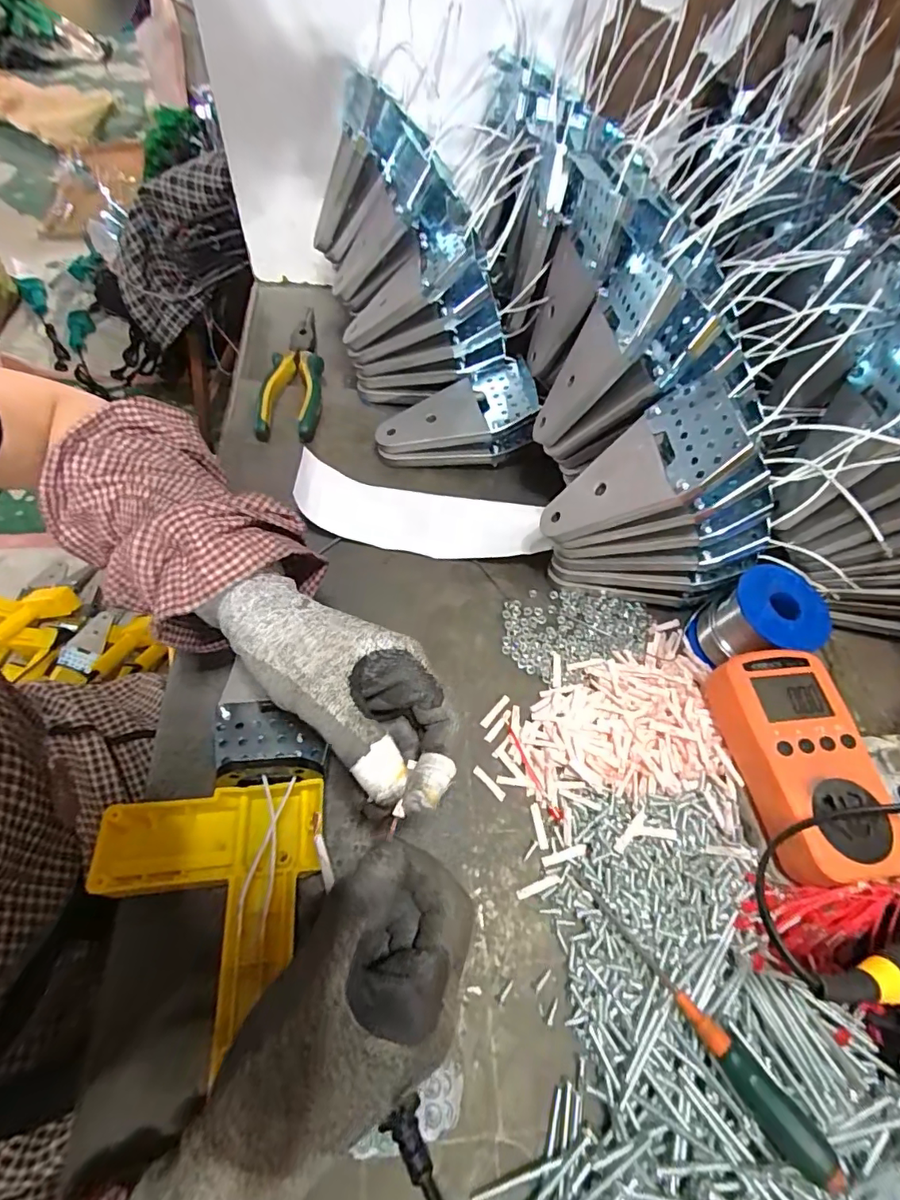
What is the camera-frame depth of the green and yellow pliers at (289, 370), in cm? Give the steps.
Edge pixels: (310, 310), (303, 444)
True span across the view ~ 12.7 cm
Span in pixels = sqrt((310 - 303)**2 + (444 - 310)**2) = 134 px
Focal length ~ 520 px
Distance = focal length * true span / span in pixels = 520 * 12.7 / 134 = 49.3 cm
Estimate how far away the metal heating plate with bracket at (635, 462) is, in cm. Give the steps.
Edge pixels: (540, 528), (744, 421)
True span across the view ~ 14.5 cm
Span in pixels = sqrt((744 - 540)**2 + (528 - 421)**2) = 230 px
Distance = focal length * true span / span in pixels = 520 * 14.5 / 230 = 32.8 cm
